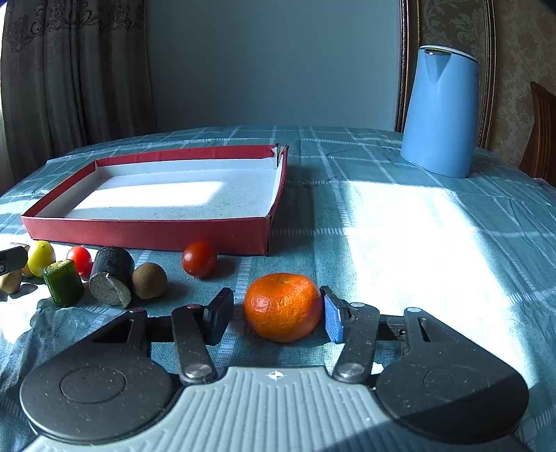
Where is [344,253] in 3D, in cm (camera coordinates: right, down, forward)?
(5.6, 1.8, 20.7)

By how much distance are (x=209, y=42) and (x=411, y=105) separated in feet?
3.362

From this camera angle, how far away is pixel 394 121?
882mm

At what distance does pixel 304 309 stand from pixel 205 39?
130.6cm

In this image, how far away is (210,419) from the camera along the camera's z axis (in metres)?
0.041

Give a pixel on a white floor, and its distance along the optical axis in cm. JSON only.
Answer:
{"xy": [150, 196], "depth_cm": 30.0}

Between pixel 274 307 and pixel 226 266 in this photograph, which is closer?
pixel 274 307

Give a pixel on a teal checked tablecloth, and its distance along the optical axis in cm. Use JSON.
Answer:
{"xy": [417, 243], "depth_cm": 21.4}

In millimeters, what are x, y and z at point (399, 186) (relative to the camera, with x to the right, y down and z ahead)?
(168, -62, 321)

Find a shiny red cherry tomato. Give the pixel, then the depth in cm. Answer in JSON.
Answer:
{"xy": [199, 259], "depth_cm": 17.9}

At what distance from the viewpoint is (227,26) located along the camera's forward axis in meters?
0.891

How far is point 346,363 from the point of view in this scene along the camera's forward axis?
6.0 cm

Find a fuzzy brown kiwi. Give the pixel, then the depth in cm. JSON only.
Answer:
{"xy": [149, 280], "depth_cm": 15.9}

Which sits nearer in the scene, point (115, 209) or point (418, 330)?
point (418, 330)

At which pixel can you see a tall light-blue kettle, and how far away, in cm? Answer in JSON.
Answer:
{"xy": [440, 111], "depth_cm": 33.8}

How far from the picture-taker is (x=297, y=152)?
0.427 m

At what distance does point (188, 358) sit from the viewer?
0.201 feet

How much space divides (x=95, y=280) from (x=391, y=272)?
0.217m

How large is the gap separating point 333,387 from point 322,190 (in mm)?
269

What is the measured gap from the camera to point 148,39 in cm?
98.3

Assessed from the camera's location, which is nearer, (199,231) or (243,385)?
(243,385)

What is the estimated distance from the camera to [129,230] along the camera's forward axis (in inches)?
7.78

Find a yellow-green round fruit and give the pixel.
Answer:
(41, 257)
